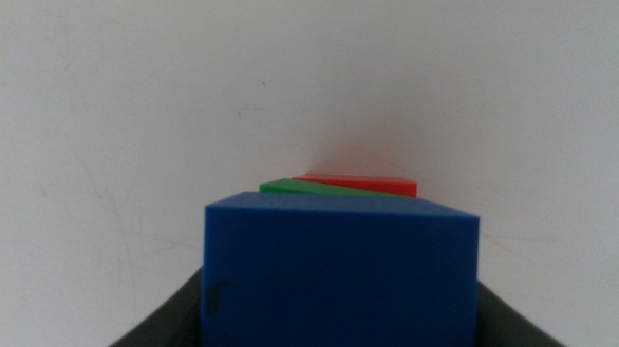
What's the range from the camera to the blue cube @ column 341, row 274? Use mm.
95
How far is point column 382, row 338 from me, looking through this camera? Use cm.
9.4
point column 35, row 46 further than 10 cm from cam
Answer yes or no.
Yes.
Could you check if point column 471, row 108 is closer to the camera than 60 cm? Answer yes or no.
Yes.
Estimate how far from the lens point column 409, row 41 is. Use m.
0.236
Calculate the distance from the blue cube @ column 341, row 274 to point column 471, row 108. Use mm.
163
